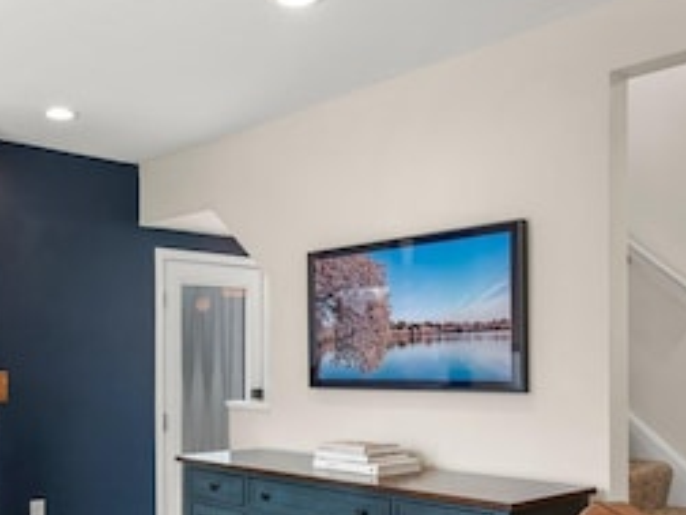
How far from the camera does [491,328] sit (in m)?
3.24

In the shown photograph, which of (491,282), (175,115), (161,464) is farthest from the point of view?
(161,464)

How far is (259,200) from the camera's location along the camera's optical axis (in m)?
4.20

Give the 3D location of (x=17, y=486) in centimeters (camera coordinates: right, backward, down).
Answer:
(-168, -411, 117)

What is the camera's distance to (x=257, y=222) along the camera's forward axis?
421 centimetres

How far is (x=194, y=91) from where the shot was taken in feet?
12.1

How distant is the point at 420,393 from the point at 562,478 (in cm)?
67

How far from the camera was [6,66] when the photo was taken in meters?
3.29

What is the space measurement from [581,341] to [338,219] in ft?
4.07

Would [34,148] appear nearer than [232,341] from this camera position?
Yes

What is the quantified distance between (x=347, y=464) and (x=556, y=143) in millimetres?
1357

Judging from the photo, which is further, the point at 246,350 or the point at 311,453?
the point at 246,350

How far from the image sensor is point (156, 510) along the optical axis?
4.74 m

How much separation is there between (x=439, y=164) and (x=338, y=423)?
1.18 m

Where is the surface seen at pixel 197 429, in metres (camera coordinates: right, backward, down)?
(-0.90, -5.07, 1.05)

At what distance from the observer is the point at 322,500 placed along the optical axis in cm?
308

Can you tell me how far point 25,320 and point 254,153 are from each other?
1.45 metres

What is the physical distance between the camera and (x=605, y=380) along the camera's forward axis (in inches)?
116

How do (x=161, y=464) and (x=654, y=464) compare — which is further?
(x=161, y=464)

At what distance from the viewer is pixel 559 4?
3024mm

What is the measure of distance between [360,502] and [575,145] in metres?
1.43

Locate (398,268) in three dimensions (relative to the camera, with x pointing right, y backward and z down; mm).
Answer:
(209, -3529, 55)

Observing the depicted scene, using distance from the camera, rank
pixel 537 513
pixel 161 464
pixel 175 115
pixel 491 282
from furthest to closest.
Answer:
pixel 161 464 → pixel 175 115 → pixel 491 282 → pixel 537 513
